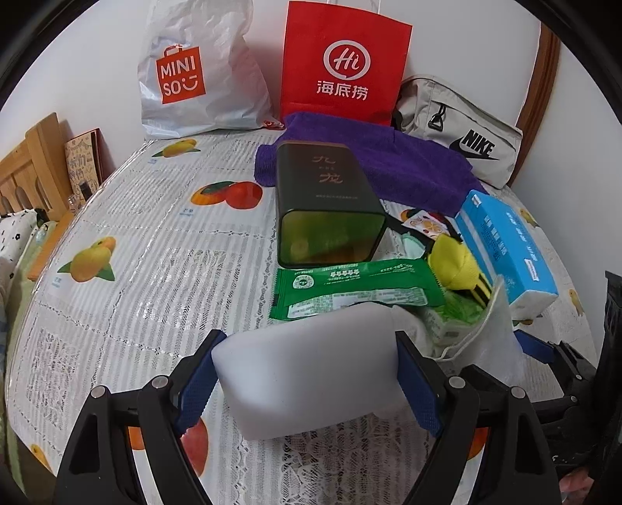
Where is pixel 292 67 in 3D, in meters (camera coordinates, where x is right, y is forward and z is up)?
(-0.027, 0.316, 0.367)

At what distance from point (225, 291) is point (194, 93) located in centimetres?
33.1

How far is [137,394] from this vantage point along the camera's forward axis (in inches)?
2.35

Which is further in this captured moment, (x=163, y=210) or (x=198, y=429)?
(x=163, y=210)

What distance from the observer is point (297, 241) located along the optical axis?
0.572 ft

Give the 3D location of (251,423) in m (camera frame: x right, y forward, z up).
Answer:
(-0.026, 0.091, -0.070)

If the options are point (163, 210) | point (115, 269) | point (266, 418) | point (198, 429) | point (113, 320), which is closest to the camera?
point (266, 418)

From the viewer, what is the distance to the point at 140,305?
15.6cm

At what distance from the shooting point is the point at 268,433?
9.2 cm

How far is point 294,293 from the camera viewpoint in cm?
17.9

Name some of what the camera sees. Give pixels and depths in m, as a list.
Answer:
- white sponge (311, 369): 0.094 m

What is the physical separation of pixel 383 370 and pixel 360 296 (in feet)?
0.226

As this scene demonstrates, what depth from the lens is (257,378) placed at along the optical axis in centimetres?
9.2

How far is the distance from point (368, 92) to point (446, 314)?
0.424 metres

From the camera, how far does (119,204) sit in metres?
0.226

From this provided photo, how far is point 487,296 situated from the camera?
0.135m

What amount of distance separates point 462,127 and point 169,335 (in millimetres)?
576

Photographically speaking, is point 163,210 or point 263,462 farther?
point 163,210
